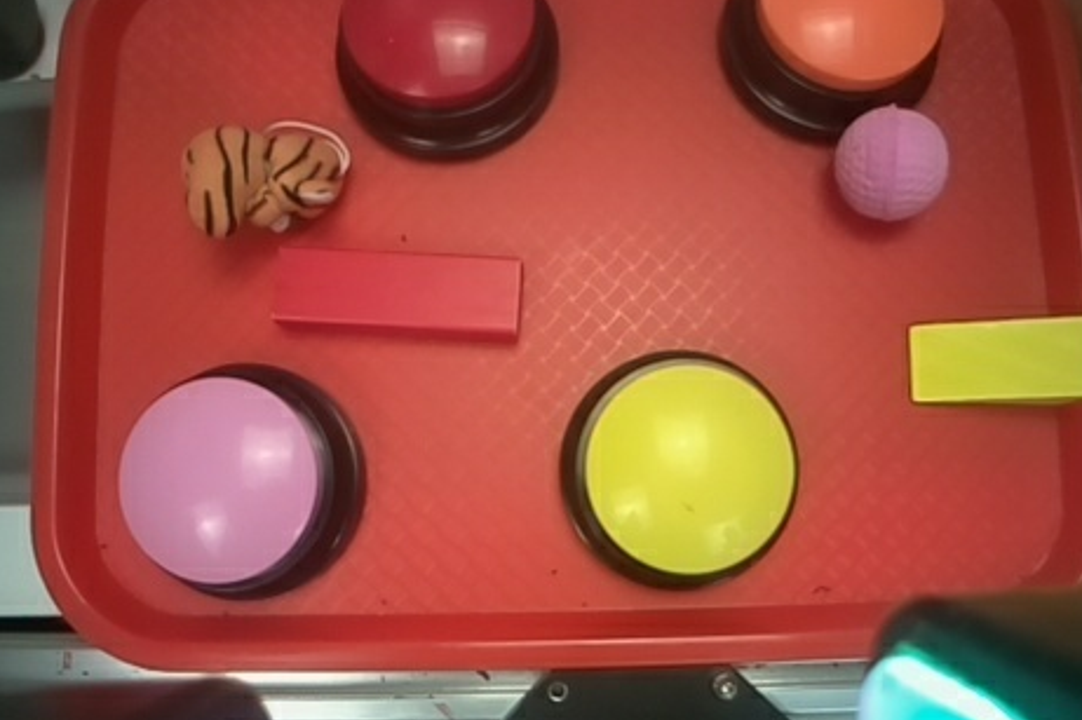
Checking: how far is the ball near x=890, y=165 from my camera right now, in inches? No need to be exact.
about 11 inches
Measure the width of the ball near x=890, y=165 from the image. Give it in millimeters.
about 42 millimeters
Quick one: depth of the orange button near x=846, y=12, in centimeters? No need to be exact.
about 28 centimeters
